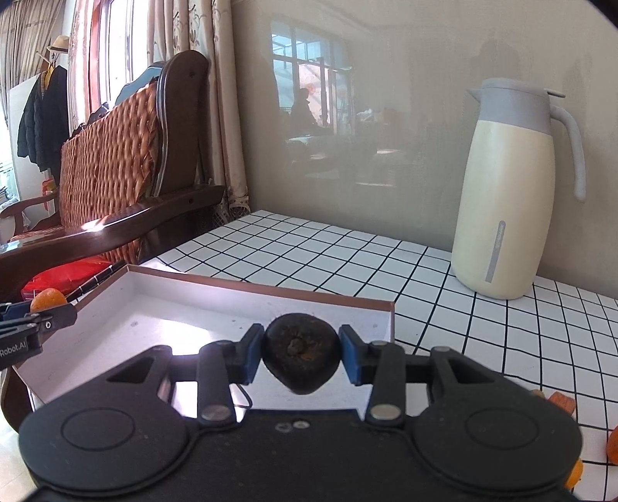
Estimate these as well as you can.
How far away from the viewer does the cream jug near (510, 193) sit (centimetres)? ~25.2 cm
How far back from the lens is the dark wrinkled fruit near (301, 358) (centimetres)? ~12.0 cm
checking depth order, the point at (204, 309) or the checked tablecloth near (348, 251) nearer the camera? the point at (204, 309)
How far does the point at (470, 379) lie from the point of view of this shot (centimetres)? ~7.1 cm
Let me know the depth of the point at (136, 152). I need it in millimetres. ~564 mm
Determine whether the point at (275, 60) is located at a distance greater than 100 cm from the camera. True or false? false
